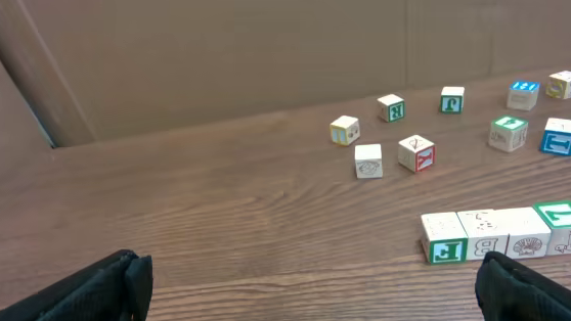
Prompt: how about the brown cardboard wall at (280, 39), is it farther than 26 centimetres from the camera
(Y/N)
Response: Y

Prompt: how about the surface at (146, 85), is it farther than 35 centimetres from the camera
(Y/N)
Response: Y

Prompt: how about the surface at (159, 66), is it farther than 40 centimetres from the camera
(Y/N)
Response: Y

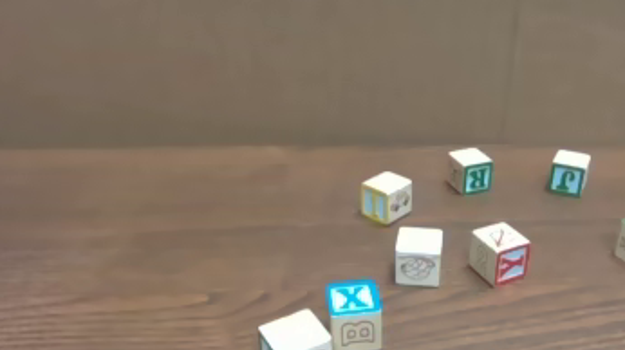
Prompt: how about the cardboard wall at (371, 9), is it farther than 100 centimetres from the camera
(Y/N)
Response: N

Prompt: how about the surface at (255, 190), is it farther than 28 centimetres from the camera
(Y/N)
Response: Y

Prompt: how about the surface at (251, 161), is it farther than 40 centimetres from the camera
(Y/N)
Response: Y

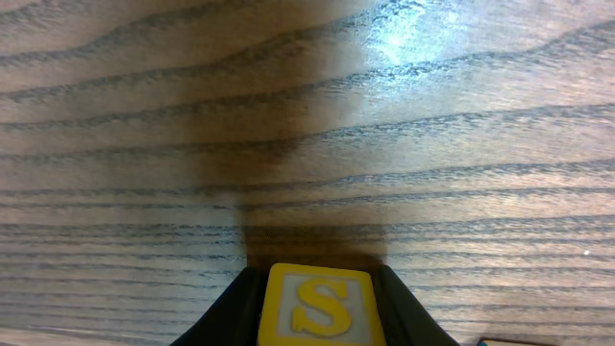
Prompt: how about the cube at (320, 307), is it farther than 10 centimetres from the camera
(Y/N)
Response: N

Prompt: how about the surface at (84, 69), is it farther than 3 centimetres from the camera
(Y/N)
Response: Y

Prompt: how about the surface at (469, 32), is it farther than 3 centimetres from the camera
(Y/N)
Response: Y

